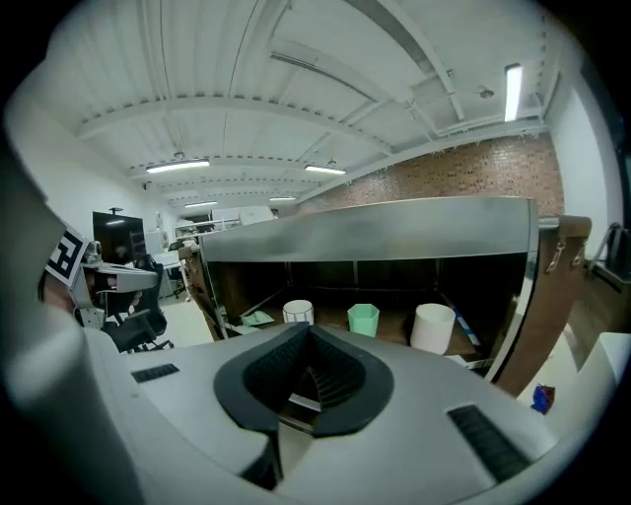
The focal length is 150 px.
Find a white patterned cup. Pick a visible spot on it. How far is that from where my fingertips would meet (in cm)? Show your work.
Where the fingertips would meet: pixel (302, 320), depth: about 10.7 cm
White patterned cup: pixel (297, 312), depth: about 35.1 cm
Ahead = object depth - fingertip depth = 35.1 - 10.7 = 24.4 cm
Right of the fingertips: about -2.9 cm
Down from the fingertips: about 9.9 cm
Total distance = sqrt(ahead^2 + right^2 + down^2) = sqrt(24.4^2 + (-2.9)^2 + 9.9^2) = 26.5 cm
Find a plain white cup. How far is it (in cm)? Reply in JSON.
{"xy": [432, 328], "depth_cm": 22.3}
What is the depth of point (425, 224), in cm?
16.6
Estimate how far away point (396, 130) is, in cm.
232.4
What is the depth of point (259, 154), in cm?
297.1
